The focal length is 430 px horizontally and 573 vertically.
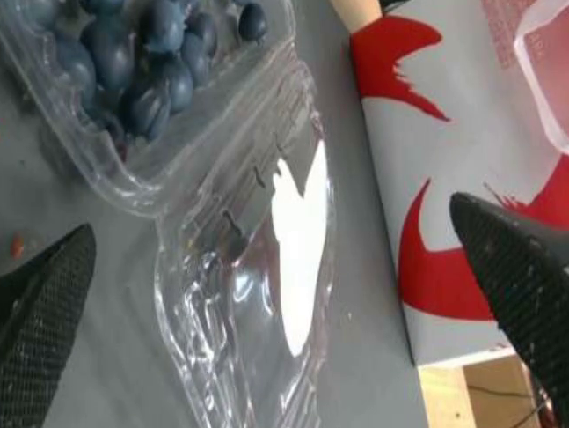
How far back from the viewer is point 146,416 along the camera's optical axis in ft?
0.468

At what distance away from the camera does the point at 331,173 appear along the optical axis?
0.358 m

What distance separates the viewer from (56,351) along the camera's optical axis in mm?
93

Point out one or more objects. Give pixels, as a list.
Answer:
- lid (252, 304)

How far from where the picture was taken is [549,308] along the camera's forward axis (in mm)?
92

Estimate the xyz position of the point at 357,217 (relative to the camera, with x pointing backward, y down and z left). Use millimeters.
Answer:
(-387, 2, -63)

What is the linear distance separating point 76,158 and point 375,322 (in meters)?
0.281

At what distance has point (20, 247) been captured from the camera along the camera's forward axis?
0.116 metres

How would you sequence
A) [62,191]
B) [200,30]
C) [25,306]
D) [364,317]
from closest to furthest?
[25,306], [62,191], [200,30], [364,317]

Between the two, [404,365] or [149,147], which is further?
[404,365]

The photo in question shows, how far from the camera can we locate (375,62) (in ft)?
1.625

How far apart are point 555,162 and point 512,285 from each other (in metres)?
0.333

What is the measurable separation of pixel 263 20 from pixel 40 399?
0.709ft

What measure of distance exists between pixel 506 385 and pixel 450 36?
1.108 metres

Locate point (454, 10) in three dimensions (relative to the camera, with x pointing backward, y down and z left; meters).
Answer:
(-0.456, -0.158, -0.174)

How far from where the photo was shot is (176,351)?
0.158 m

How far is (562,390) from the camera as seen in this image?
0.091 meters

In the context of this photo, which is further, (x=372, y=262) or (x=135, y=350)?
(x=372, y=262)
